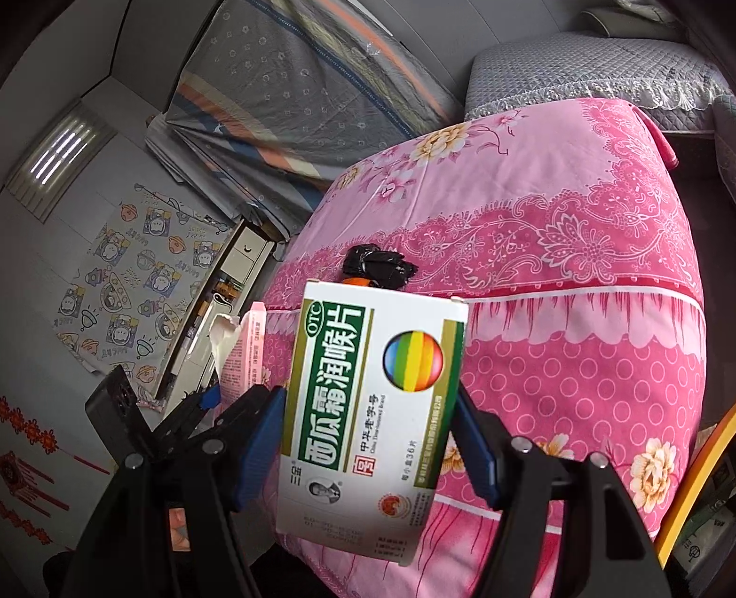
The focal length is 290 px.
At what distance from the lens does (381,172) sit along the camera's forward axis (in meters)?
0.567

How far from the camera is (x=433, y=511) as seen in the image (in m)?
0.176

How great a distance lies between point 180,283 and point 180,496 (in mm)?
2615

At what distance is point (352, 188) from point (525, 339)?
1.726 feet

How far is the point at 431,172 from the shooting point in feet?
1.474

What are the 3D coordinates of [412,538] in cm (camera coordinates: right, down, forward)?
(1.9, 9.8, 8.8)

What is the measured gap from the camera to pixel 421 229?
38.3 centimetres

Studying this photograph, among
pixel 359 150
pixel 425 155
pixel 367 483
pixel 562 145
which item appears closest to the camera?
pixel 367 483

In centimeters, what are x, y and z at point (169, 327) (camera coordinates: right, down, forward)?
(-167.5, 22.0, 201.8)

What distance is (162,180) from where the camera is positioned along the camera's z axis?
2.036 meters

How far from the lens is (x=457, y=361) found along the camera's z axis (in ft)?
0.343

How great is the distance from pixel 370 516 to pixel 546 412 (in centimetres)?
14.7

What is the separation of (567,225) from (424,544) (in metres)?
0.310

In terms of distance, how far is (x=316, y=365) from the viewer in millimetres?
110

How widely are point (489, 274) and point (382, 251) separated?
0.495 ft

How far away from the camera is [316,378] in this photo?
4.31 inches

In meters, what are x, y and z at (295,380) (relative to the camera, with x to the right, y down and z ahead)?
(-0.029, 0.032, 0.111)

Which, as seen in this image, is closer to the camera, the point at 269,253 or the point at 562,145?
the point at 562,145

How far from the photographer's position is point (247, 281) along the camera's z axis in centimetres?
247.8

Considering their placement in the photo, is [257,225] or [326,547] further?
[257,225]

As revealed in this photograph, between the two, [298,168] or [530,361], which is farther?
[298,168]

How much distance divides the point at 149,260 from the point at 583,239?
105.89 inches

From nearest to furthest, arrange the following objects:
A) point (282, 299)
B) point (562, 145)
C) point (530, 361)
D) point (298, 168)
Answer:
point (530, 361), point (562, 145), point (282, 299), point (298, 168)
